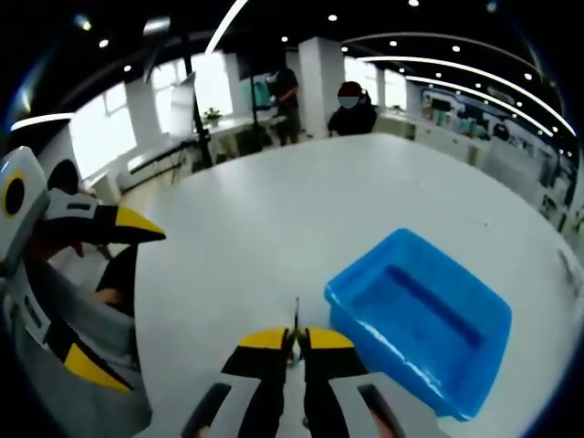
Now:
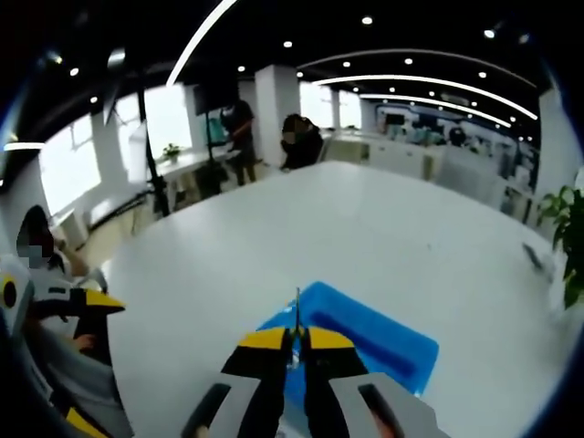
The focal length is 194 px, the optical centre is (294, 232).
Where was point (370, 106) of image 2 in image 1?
[416, 89]
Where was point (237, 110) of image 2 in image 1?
[281, 78]
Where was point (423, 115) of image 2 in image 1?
[469, 106]
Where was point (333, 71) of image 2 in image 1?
[379, 49]
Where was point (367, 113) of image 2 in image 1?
[412, 96]
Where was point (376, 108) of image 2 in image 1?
[422, 91]
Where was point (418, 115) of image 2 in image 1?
[464, 105]
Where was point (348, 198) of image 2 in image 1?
[404, 166]
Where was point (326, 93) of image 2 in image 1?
[371, 70]
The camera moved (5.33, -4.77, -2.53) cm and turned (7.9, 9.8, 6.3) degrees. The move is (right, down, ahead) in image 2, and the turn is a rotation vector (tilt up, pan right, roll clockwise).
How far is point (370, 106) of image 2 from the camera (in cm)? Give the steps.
In image 1: (416, 89)
Lens distortion: too large to triangulate
Depth by eye ≈ 460.6 cm
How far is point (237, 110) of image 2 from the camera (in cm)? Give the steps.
In image 1: (281, 78)
Lens distortion: too large to triangulate
Depth by eye ≈ 191.3 cm
